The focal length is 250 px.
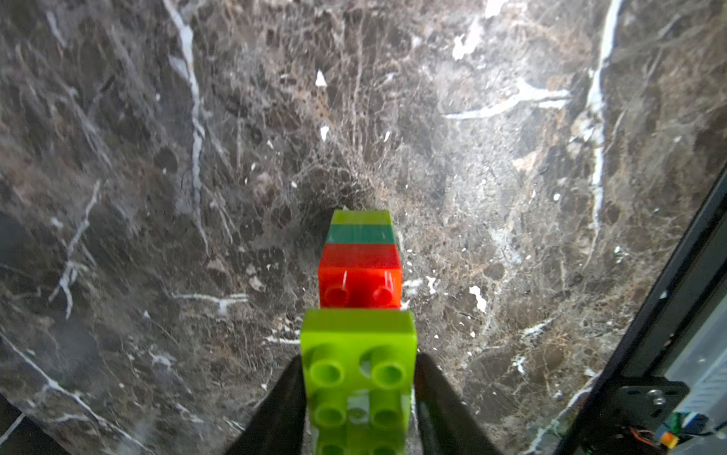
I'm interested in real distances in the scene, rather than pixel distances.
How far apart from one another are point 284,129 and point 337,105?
0.122 feet

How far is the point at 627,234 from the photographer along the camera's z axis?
18.9cm

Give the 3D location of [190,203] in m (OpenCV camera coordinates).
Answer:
(-0.125, -0.012, 0.191)

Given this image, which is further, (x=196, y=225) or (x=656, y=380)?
(x=656, y=380)

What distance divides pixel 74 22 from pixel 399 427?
24.7 centimetres

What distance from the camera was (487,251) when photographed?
0.200m

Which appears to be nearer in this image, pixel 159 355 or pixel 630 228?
pixel 630 228

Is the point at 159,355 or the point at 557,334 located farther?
the point at 159,355

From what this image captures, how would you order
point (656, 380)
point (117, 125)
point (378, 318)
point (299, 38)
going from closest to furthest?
point (378, 318) < point (299, 38) < point (117, 125) < point (656, 380)

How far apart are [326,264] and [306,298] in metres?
0.138

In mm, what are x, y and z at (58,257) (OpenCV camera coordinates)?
(-258, 30, 219)

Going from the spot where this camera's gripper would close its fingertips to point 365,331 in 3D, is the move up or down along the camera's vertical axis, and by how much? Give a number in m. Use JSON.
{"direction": "up", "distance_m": 0.021}

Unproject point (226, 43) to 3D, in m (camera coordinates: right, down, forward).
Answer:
(-0.074, -0.094, 0.144)

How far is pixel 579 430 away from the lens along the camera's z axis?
30.7 cm

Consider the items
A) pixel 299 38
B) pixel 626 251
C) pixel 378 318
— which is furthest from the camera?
pixel 626 251

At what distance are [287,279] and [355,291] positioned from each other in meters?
0.132

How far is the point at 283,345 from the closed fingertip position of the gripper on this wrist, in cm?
19.3

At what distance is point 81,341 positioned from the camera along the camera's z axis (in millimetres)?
268

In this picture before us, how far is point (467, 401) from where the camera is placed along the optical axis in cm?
29.0

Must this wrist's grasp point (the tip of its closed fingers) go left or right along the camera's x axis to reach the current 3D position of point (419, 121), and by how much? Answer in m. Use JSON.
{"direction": "right", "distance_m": 0.039}

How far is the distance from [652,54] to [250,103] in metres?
0.230

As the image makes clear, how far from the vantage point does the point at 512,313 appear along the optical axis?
22.8 cm

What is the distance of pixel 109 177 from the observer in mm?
184

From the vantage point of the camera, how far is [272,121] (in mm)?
162

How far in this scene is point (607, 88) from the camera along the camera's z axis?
14.8 centimetres

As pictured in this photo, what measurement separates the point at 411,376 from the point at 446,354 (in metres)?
0.212

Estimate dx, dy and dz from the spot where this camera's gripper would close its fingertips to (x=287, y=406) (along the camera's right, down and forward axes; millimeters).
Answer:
(-20, -1, -23)
